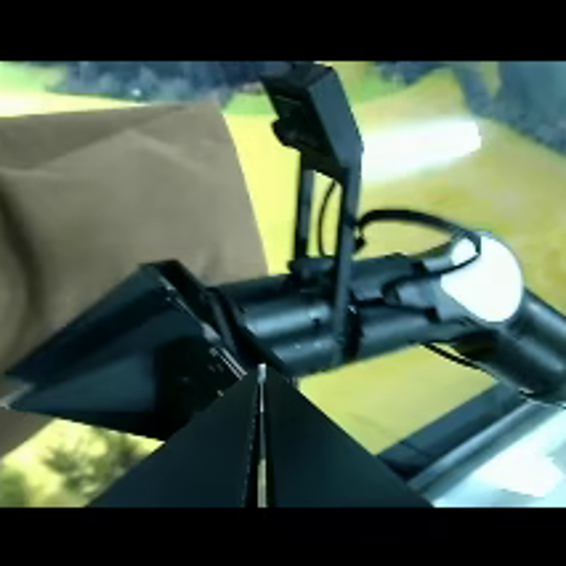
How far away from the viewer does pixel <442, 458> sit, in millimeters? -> 694 millimeters
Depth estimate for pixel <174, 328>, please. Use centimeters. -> 27.5 centimeters
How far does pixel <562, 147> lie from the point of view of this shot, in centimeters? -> 91.0 centimeters
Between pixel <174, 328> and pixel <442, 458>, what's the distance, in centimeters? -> 50.3 centimeters
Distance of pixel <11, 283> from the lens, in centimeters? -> 43.9 centimeters
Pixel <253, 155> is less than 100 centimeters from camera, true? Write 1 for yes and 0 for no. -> 1
